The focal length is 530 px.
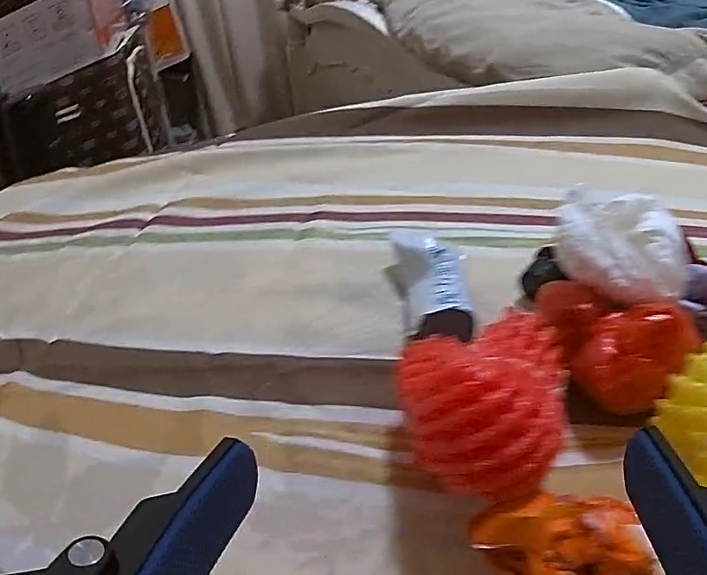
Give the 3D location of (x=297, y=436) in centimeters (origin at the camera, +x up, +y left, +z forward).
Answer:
(-6.0, 2.4, 21.1)

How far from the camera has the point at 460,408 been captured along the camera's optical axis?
0.143 meters

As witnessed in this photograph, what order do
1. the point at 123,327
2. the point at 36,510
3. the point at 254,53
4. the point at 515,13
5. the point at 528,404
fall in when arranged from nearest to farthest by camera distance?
the point at 528,404, the point at 36,510, the point at 123,327, the point at 515,13, the point at 254,53

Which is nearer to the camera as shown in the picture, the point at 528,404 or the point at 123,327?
the point at 528,404

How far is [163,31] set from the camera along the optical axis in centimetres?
152.2

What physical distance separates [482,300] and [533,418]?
125 mm

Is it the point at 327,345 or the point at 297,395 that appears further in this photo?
the point at 327,345

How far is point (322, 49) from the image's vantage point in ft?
4.638

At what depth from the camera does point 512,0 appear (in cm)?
64.9

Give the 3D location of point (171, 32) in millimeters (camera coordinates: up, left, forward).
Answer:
(832, 627, 1545)

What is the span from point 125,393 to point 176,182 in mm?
225

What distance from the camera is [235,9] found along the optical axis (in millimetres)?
1739

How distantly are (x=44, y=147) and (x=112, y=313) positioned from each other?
0.634 meters

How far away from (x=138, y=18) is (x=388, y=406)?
1583 mm

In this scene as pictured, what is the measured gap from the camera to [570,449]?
7.32 inches

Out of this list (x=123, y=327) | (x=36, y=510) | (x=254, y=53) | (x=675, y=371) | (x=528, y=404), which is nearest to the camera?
(x=528, y=404)

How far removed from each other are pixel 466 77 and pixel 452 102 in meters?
0.211

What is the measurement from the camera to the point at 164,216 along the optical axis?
0.375m

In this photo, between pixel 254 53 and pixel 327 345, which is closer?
pixel 327 345

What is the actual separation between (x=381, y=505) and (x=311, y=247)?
173mm

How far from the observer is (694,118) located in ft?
1.218

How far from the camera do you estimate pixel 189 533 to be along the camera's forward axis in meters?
0.085

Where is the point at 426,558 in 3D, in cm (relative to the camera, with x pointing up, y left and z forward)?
(-9.2, -2.2, 16.3)
